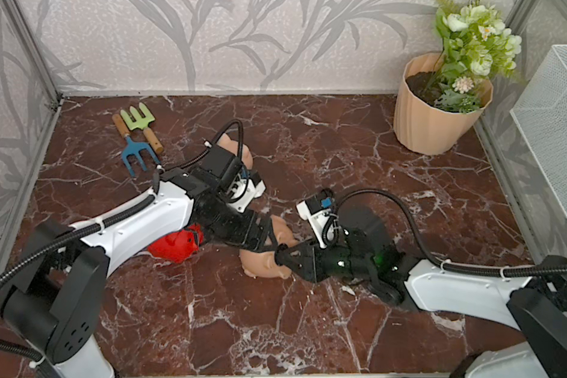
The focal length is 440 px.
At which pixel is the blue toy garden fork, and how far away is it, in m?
(130, 148), 1.100 m
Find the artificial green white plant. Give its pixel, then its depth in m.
(478, 47), 0.889 m
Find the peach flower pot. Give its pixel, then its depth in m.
(422, 126), 1.004 m
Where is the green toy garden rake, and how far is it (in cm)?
(143, 122), 115.5 cm
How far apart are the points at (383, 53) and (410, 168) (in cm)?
31.4
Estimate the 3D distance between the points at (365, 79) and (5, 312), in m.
1.03
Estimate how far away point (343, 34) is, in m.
1.13
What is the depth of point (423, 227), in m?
0.98
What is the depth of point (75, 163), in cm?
108.8
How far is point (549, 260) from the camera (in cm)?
50.1
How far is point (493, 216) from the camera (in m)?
1.00
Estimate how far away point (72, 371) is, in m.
0.55
